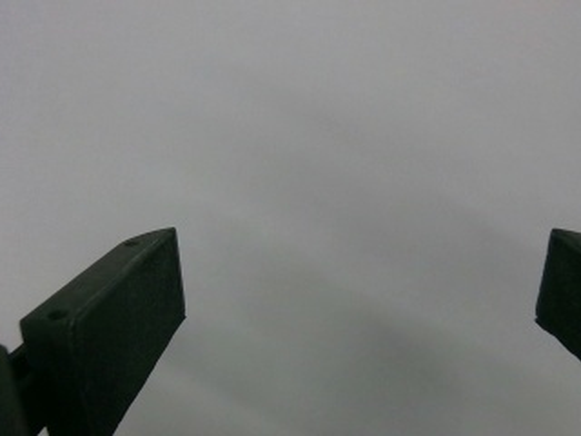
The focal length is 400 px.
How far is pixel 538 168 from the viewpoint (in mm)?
166

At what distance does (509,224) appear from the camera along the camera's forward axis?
15.1 cm

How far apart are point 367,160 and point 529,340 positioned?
0.088 metres

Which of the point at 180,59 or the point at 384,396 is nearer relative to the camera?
the point at 384,396

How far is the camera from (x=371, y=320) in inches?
5.04

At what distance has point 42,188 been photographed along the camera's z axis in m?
0.133

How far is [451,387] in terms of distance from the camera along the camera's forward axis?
0.122 m

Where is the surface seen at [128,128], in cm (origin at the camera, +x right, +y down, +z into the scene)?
(-5.8, -3.2, 14.7)

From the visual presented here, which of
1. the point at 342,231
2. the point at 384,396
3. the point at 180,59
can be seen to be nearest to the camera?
the point at 384,396

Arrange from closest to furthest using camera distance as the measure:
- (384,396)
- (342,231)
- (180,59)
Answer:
1. (384,396)
2. (342,231)
3. (180,59)

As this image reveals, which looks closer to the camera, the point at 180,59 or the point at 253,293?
the point at 253,293

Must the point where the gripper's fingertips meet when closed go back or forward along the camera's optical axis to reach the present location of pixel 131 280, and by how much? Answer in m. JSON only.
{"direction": "back", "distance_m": 0.038}

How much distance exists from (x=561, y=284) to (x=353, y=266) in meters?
0.066

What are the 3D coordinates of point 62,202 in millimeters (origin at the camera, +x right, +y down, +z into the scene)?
(-72, -5, 132)

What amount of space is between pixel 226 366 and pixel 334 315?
3.7 cm

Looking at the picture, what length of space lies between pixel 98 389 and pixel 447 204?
0.130 m

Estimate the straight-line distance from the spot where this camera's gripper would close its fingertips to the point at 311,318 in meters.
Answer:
0.032

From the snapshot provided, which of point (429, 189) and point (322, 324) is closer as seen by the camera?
point (322, 324)

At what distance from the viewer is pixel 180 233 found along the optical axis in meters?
0.133

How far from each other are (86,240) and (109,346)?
2.79 inches

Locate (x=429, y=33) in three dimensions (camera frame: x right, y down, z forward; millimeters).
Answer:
(70, -93, 193)

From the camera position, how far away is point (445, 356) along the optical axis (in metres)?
0.126

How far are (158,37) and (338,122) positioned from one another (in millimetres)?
82

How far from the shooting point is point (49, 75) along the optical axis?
0.152 m

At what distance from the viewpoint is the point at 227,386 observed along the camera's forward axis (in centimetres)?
11.5

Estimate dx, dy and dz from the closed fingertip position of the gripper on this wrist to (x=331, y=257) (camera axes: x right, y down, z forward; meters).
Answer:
(-0.005, 0.007, 0.025)

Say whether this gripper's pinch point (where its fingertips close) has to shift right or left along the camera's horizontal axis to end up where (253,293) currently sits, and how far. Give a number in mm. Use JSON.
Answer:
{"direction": "left", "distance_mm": 31}
